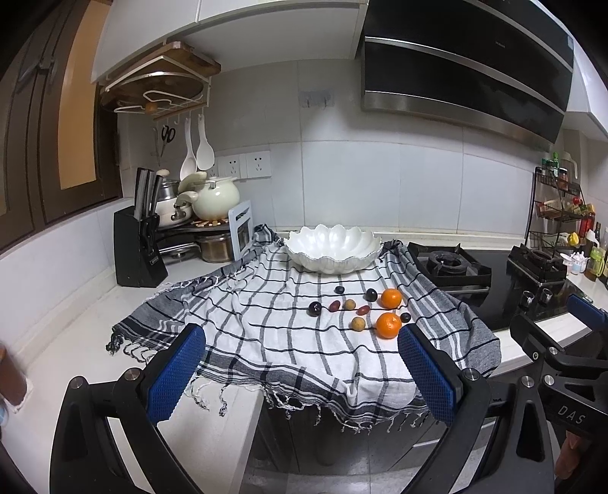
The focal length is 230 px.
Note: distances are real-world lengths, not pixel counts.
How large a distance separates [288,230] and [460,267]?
0.58 metres

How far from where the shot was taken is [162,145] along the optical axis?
0.64 metres

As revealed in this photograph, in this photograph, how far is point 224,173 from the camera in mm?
764

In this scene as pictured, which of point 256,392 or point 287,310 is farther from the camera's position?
point 287,310

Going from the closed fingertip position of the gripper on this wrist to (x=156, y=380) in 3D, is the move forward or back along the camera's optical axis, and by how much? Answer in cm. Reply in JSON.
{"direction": "back", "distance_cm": 6.5}

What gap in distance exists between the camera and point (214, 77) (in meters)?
0.62

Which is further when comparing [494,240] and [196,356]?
[494,240]

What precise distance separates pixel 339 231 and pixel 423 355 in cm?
71.2

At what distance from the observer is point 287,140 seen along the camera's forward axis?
2.313 ft

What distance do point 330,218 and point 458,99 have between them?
24.04 inches

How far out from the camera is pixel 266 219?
2.718 feet

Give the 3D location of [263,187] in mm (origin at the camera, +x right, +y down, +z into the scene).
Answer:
(-131, -244, 781)

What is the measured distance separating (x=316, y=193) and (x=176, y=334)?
1.982ft

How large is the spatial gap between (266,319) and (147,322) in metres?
0.28

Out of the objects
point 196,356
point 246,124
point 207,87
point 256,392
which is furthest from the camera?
point 246,124

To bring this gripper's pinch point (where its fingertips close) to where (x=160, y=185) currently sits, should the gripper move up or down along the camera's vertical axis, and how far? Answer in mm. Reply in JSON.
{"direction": "up", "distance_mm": 230}

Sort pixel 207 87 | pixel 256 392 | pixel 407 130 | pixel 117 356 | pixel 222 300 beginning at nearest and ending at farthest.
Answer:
1. pixel 256 392
2. pixel 117 356
3. pixel 222 300
4. pixel 207 87
5. pixel 407 130

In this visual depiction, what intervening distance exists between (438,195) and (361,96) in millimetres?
433

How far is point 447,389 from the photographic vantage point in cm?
6.2

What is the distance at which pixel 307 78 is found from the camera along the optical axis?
60.6 centimetres

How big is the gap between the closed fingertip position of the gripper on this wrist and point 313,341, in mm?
281

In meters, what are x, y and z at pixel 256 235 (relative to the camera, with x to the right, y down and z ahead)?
(-0.152, -0.076, 0.788)

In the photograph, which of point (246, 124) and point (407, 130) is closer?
point (407, 130)

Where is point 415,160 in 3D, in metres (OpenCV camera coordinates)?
(0.392, -0.332, 0.680)

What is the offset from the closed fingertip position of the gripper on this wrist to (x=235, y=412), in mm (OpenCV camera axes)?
(-89, 174, 126)

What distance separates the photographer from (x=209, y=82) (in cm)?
55.5

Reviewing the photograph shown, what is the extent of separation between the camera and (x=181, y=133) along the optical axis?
626mm
